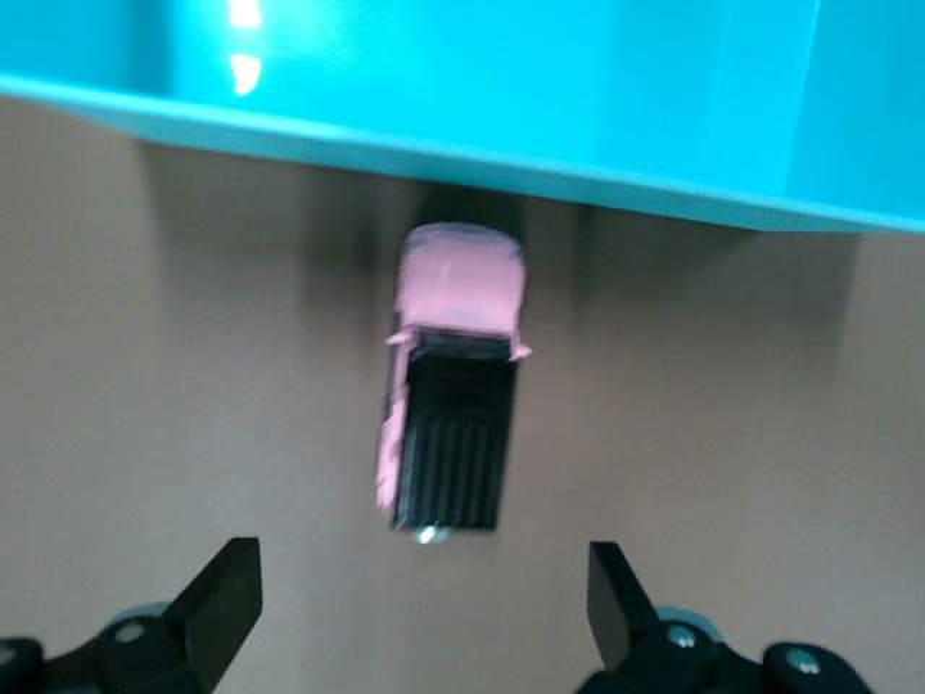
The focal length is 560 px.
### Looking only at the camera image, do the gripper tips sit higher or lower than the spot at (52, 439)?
Lower.

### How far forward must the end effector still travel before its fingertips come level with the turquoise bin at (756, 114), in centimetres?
14.1 cm.

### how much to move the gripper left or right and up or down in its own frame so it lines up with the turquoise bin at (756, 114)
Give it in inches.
Right 6.4 in, up 6.5 in.

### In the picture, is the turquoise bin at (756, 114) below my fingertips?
No.

